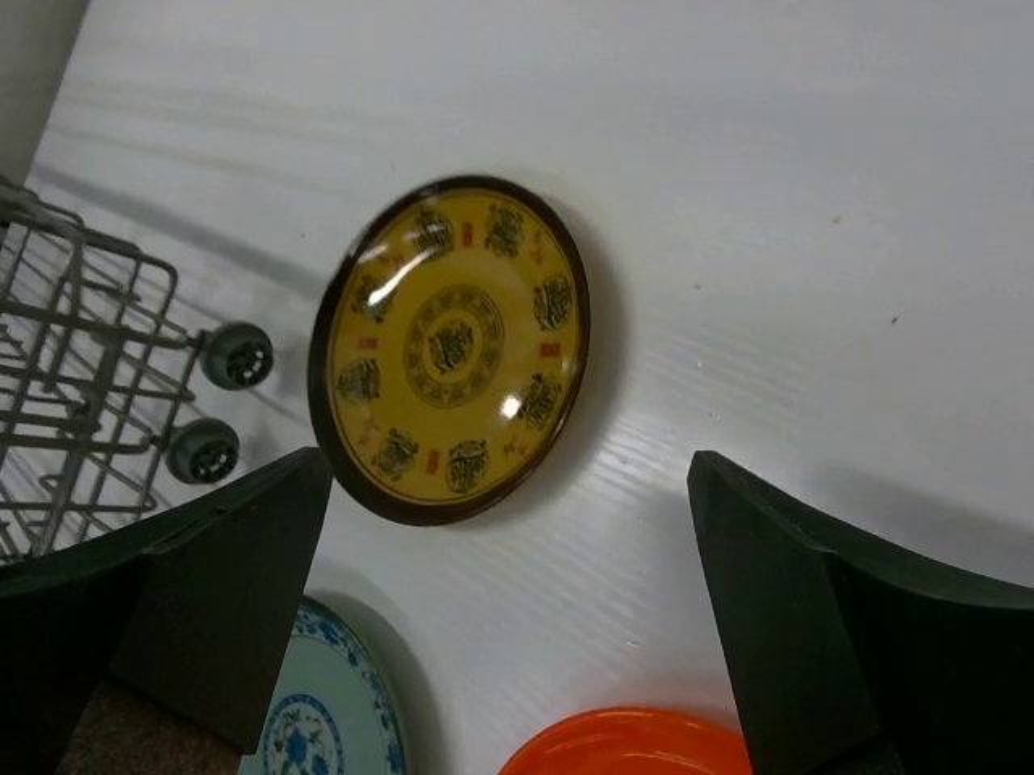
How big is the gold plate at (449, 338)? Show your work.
Real size ≈ 14.8 cm
Edges: (369, 507), (528, 191)
Size in pixels = sqrt((528 - 369)^2 + (507 - 191)^2) = 354 px
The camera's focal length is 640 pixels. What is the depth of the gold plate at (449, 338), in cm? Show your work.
Distance from the camera = focal length * real size / size in pixels = 640 * 14.8 / 354 = 26.8 cm
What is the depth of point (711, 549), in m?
0.13
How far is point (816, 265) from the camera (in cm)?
20.8
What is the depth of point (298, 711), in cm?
29.1
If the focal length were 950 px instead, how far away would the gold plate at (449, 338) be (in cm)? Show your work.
Distance from the camera = focal length * real size / size in pixels = 950 * 14.8 / 354 = 39.7 cm
